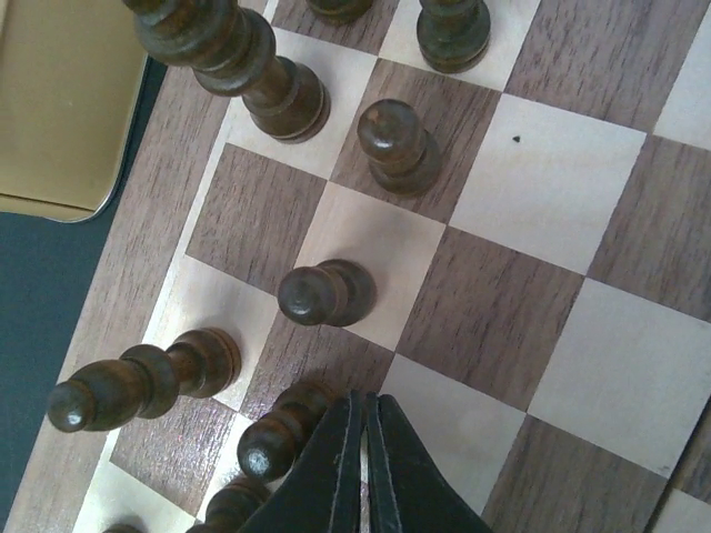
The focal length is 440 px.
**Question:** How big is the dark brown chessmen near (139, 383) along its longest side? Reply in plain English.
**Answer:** 43 millimetres.

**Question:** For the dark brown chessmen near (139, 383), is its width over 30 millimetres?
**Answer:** no

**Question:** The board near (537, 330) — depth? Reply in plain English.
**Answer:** The board near (537, 330) sits about 90 millimetres away.

